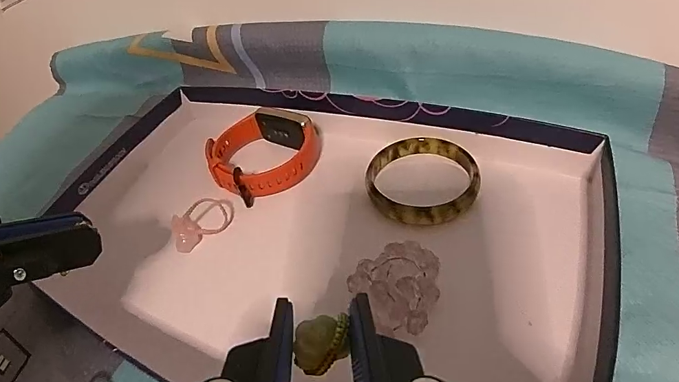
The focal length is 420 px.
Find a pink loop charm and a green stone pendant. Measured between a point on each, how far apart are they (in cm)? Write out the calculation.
Pink loop charm: pixel (202, 224), depth: about 23.7 cm
Green stone pendant: pixel (319, 341), depth: about 12.3 cm
Offset in the image plane: about 7.4 cm
Depth offset = 23.7 - 12.3 = 11.4 cm
Straight-line distance = sqrt(offset in the image plane^2 + depth offset^2) = sqrt(7.4^2 + 11.4^2) = 13.6 cm
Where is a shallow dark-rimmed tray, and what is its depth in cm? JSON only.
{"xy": [601, 282], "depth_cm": 14.6}
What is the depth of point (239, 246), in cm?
22.1
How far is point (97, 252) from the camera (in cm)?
16.4
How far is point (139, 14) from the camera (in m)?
0.403
